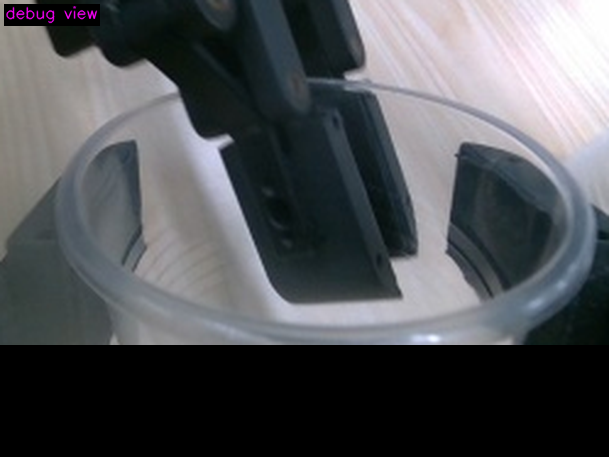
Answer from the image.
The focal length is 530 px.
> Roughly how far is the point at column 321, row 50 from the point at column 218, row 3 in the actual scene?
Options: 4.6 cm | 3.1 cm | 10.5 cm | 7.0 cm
4.6 cm
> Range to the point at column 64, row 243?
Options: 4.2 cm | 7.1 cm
7.1 cm
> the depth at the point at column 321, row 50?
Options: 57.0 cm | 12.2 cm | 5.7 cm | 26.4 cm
12.2 cm
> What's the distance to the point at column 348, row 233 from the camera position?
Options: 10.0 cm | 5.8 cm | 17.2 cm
10.0 cm
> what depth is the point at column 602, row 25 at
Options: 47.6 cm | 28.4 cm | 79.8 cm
28.4 cm
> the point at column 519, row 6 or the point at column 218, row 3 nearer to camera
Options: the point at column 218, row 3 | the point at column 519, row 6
the point at column 218, row 3
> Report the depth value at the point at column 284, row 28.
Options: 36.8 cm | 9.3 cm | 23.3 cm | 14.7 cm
9.3 cm
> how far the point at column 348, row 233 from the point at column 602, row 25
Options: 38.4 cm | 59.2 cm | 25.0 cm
25.0 cm
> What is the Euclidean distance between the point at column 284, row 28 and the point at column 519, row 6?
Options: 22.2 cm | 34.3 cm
22.2 cm
